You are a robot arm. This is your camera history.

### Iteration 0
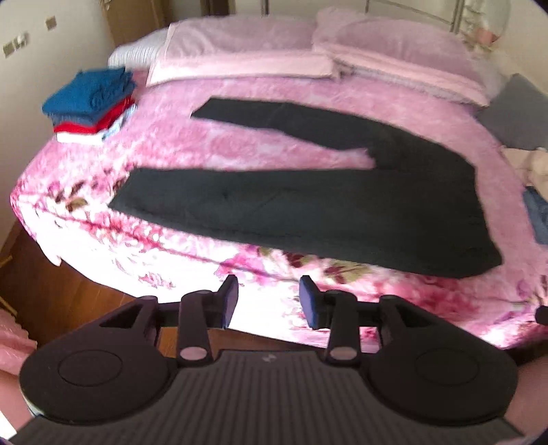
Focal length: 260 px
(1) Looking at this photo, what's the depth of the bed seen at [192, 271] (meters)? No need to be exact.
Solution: 0.42m

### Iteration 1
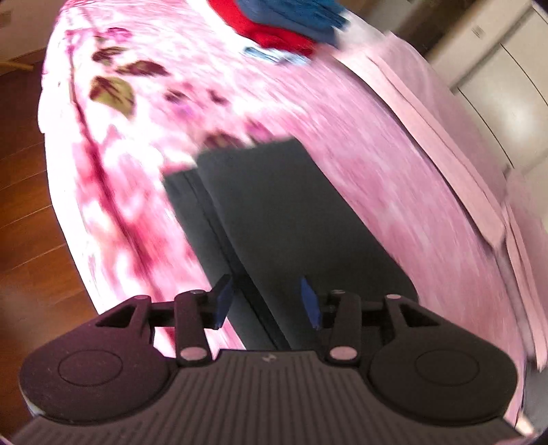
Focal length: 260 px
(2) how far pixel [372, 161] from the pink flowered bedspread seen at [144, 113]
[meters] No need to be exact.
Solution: 0.35m
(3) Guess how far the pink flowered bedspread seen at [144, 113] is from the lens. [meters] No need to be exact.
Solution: 0.21m
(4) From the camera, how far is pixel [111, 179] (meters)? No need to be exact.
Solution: 0.17m
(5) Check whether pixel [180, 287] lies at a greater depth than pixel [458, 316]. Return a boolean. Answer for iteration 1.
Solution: false
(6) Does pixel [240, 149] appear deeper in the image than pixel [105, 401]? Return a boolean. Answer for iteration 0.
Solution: true

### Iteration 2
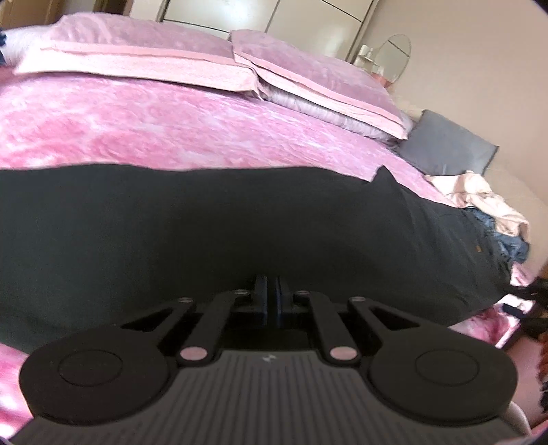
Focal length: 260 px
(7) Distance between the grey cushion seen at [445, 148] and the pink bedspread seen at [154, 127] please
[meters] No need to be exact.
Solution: 0.99m

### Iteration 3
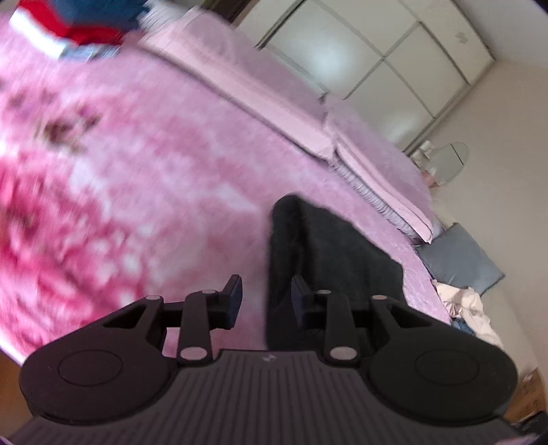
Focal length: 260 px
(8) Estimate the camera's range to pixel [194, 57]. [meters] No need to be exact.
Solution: 0.60m
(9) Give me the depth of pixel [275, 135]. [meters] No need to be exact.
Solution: 0.73m
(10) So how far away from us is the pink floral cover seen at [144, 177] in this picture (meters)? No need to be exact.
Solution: 0.25m
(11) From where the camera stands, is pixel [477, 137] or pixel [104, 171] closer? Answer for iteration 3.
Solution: pixel [104, 171]
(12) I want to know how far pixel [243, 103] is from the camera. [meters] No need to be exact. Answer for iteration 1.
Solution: 0.29m
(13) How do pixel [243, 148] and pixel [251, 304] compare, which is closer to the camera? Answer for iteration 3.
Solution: pixel [251, 304]
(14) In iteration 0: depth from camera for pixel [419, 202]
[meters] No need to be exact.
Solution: 0.46m
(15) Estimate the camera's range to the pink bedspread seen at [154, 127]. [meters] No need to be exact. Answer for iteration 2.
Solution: 0.35m
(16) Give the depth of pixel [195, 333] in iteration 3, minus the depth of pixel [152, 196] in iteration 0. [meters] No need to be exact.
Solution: -0.42m
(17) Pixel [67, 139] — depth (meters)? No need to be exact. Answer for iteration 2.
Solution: 0.23m
